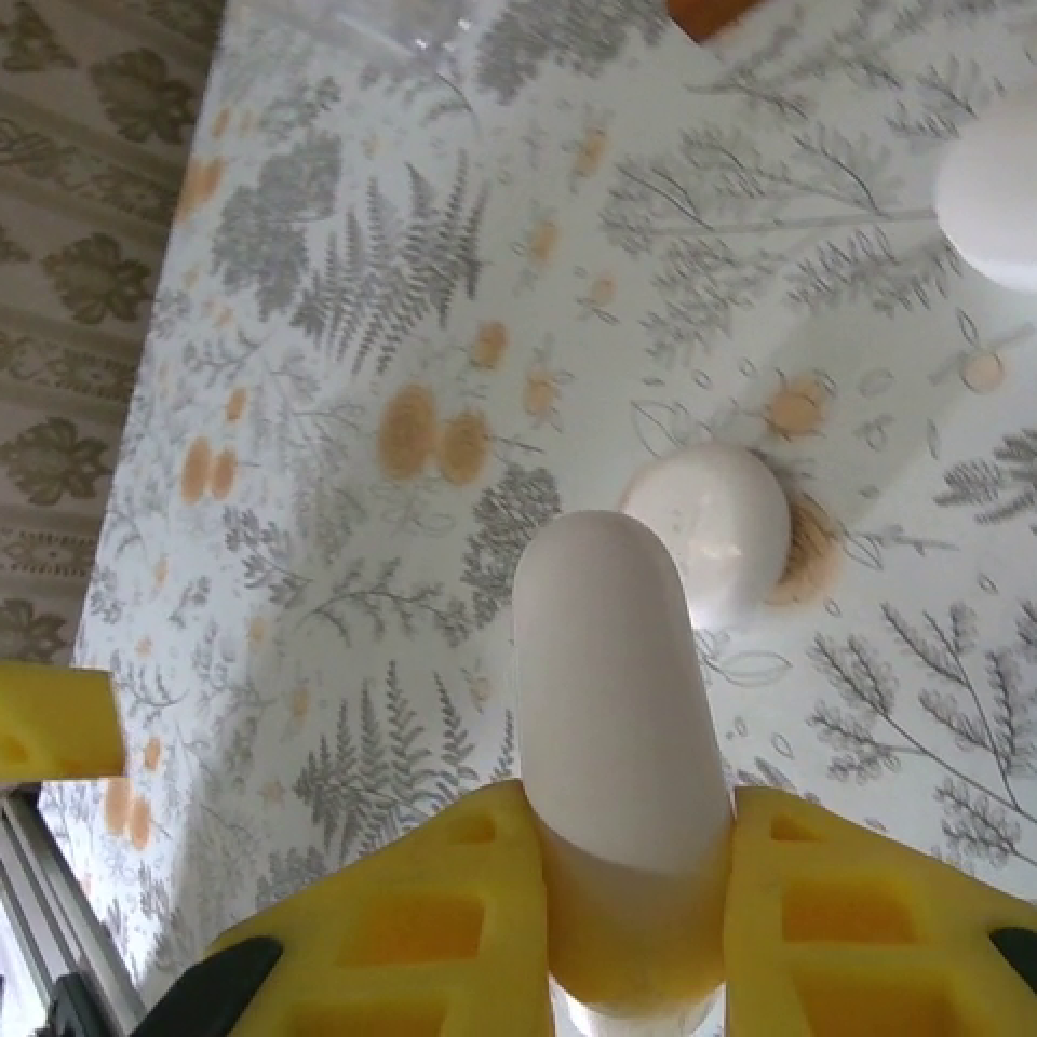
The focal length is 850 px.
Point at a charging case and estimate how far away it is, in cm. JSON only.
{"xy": [601, 692], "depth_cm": 8.8}
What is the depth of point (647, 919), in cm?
7.7
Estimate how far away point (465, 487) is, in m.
0.315
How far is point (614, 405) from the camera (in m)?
0.269
